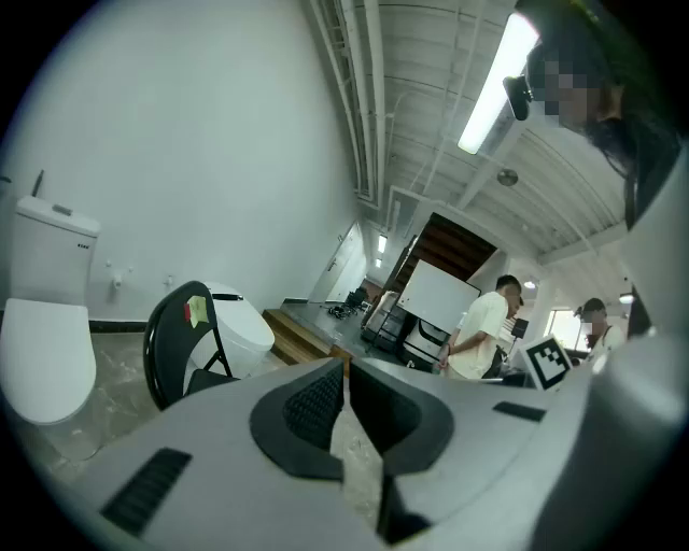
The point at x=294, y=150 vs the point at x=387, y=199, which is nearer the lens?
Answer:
The point at x=294, y=150 is nearer the lens.
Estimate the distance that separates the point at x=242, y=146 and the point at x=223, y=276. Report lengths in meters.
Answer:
roughly 1.05 m
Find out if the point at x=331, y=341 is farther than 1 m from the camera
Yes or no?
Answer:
yes
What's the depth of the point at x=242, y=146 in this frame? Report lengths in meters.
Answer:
Close to 0.83 m.
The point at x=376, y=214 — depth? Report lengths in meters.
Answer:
It's about 3.50 m away.
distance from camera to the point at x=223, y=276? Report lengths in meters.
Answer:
It's roughly 1.23 m from the lens.
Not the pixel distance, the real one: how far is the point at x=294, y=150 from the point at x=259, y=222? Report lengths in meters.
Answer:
0.75 m or so.
